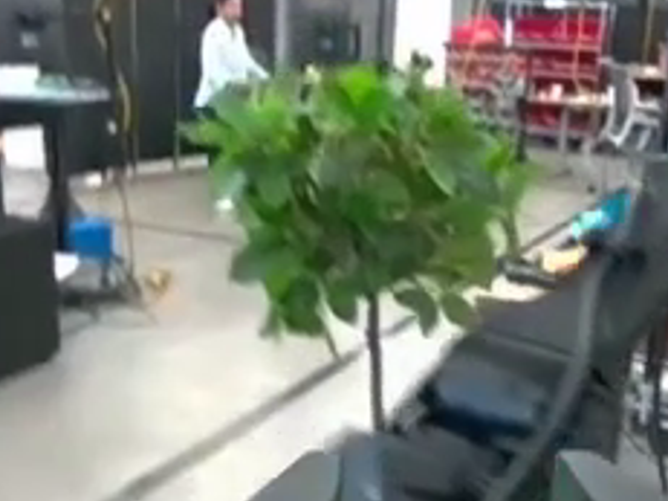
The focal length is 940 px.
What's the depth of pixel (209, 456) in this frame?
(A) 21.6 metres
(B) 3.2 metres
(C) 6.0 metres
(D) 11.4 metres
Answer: B
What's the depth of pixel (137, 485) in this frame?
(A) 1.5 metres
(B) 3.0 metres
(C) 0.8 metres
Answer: B
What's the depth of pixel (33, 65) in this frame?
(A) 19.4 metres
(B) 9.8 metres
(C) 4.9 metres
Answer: C
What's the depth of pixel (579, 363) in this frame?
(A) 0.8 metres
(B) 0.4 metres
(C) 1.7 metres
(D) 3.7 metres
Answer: B
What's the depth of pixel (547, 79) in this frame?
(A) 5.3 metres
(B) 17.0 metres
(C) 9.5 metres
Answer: A
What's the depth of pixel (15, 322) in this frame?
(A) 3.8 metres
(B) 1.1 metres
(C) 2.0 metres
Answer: A
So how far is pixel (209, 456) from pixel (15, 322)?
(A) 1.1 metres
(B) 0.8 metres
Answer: A
